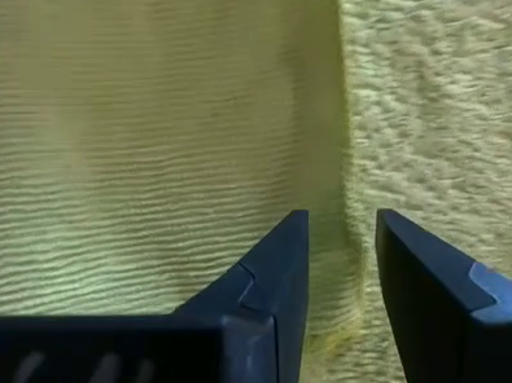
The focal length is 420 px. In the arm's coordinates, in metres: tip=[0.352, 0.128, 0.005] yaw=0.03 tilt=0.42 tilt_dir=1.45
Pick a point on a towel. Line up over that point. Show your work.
Towel: at (200, 102)
Spot straight below the gripper: (338, 221)
Offset right in the picture ~ -0.040 m
Offset up in the picture ~ 0.034 m
Picture right, in the arm's axes = (cos(yaw), sin(yaw)) = (cos(0.03), sin(0.03)) = (1.000, 0.030)
Picture up, in the arm's axes = (-sin(yaw), cos(yaw)) = (-0.030, 1.000)
Move = offset right * picture right + offset up * picture up = -0.040 * (1.000, 0.030) + 0.034 * (-0.030, 1.000) = (-0.041, 0.033) m
Target = tip + move = (0.352, 0.128) + (-0.041, 0.033) = (0.311, 0.161) m
Length of the move = sqrt((-0.041)**2 + 0.033**2) = 0.053 m
Lined up before moving (within 0.02 m)? 0.053 >= 0.02, so no
